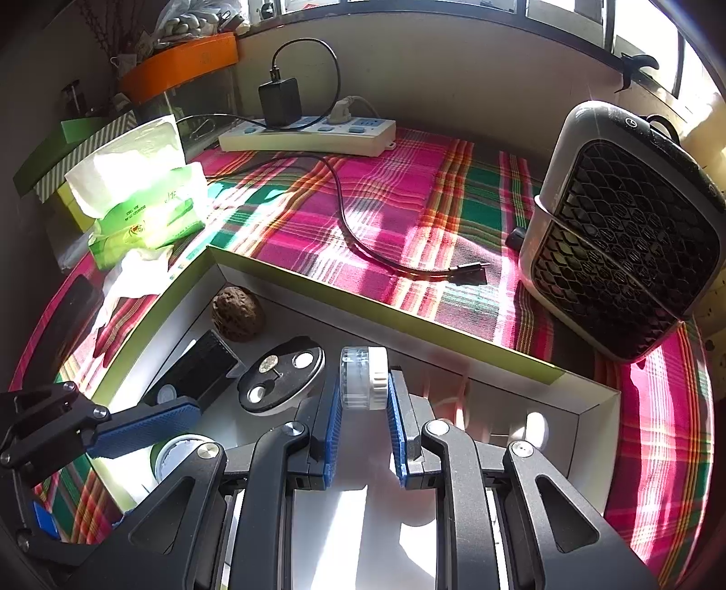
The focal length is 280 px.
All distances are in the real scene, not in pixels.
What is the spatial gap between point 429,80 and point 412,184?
0.247 m

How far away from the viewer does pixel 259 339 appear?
15.0 centimetres

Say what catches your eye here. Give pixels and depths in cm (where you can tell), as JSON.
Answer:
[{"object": "charger", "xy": [281, 103], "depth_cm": 28.0}, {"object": "black cable", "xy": [470, 271]}, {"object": "small grilled fan heater", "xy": [626, 236]}, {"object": "disc", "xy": [282, 375], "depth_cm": 11.5}, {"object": "white cap", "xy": [363, 377], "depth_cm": 10.5}]

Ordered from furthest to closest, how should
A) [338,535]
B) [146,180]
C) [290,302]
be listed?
[146,180], [290,302], [338,535]

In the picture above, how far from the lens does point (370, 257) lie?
0.606ft

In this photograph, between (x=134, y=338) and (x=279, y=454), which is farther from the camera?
(x=134, y=338)

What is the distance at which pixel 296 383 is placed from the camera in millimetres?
112

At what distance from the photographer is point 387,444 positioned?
0.116m

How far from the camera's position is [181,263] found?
7.60 inches

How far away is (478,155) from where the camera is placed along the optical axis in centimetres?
29.1

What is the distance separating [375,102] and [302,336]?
430 millimetres

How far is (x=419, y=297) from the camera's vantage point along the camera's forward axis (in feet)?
0.534

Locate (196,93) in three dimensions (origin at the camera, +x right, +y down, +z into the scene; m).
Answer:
(-0.311, -0.400, 0.347)

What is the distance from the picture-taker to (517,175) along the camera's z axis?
264 mm

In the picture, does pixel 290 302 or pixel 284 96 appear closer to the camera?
pixel 290 302

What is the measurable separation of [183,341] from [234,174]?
228 mm

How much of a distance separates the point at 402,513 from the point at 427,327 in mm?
84

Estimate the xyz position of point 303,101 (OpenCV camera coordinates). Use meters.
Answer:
(-0.106, -0.379, 0.416)
